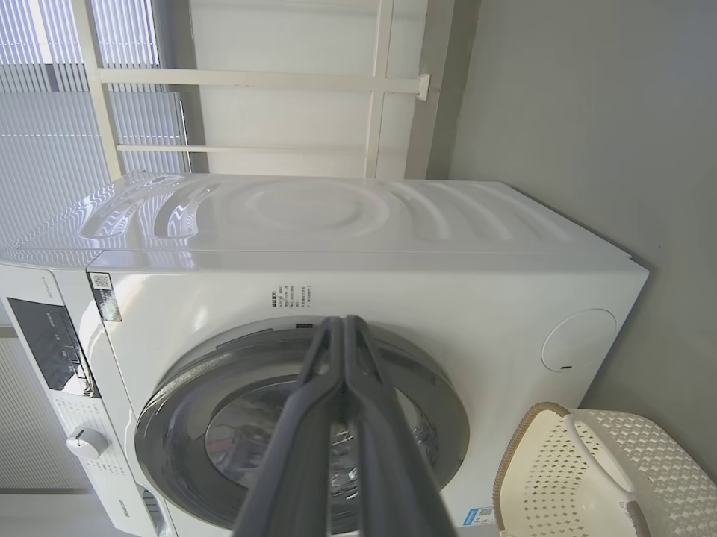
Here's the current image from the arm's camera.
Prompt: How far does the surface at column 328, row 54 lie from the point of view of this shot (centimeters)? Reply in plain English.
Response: Seen from the camera, the surface at column 328, row 54 lies at a depth of 101.4 centimeters.

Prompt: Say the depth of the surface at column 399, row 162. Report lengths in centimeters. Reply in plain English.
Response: From the lens, the surface at column 399, row 162 is about 121.4 centimeters away.

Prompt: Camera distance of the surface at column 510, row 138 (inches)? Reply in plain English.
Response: The surface at column 510, row 138 sits 30.4 inches from the camera.

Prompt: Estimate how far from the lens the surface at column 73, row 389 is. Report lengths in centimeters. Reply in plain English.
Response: In this image, the depth of the surface at column 73, row 389 is roughly 42.6 centimeters.

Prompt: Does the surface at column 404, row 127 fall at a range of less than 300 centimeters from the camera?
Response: Yep.

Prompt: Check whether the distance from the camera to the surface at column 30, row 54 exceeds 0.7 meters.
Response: Yep.

